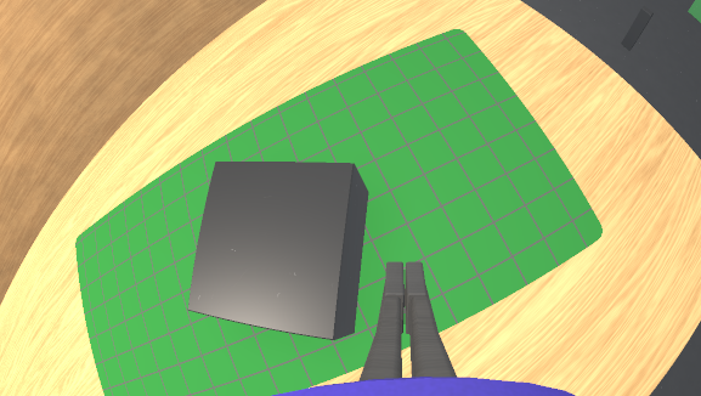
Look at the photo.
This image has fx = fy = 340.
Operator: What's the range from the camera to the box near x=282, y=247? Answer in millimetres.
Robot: The depth is 211 mm.
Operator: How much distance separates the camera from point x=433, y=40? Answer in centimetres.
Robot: It's about 30.8 cm away.
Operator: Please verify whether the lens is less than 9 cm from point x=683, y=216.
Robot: no
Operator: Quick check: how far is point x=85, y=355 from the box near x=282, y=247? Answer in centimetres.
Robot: roughly 32.6 cm
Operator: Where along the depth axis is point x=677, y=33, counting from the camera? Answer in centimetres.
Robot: It's about 113.5 cm away.
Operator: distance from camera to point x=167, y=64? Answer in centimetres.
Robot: Point x=167, y=64 sits about 56.2 cm away.
